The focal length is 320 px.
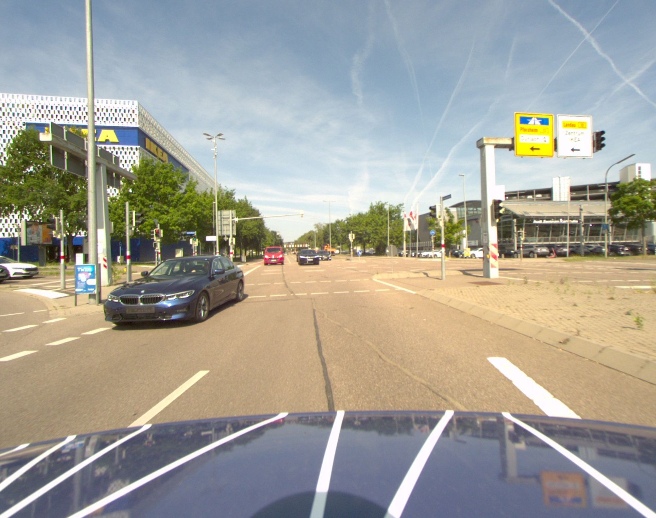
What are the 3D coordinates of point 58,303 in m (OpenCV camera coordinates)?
(-9.23, 1.52, 11.56)

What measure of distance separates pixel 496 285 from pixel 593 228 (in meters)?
69.2

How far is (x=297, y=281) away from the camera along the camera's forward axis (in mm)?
16136

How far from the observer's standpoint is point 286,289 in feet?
43.2

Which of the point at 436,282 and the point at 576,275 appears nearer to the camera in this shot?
the point at 436,282

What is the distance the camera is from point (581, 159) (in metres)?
13.1

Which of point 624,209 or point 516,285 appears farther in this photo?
point 624,209

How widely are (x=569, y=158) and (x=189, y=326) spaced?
15.4 m

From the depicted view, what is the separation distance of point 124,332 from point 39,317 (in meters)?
4.24

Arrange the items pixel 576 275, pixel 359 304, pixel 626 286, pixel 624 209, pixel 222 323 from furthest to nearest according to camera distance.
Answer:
pixel 624 209
pixel 576 275
pixel 626 286
pixel 359 304
pixel 222 323

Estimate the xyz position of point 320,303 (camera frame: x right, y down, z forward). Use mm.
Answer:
(-180, 1322, 9615)

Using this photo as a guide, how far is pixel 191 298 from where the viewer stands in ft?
22.2

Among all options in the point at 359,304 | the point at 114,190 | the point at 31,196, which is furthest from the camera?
the point at 31,196

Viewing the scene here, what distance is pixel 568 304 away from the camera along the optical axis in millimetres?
7088

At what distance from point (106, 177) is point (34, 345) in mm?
12160

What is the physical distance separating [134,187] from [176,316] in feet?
152

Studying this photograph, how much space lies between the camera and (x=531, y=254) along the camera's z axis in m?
36.8

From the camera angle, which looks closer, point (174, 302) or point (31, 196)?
point (174, 302)

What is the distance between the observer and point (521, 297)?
816 centimetres

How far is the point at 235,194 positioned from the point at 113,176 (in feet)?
137

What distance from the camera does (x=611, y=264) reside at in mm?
24279

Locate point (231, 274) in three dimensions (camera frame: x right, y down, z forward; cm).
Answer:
(-278, 44, 958)

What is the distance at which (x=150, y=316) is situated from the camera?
6352 millimetres
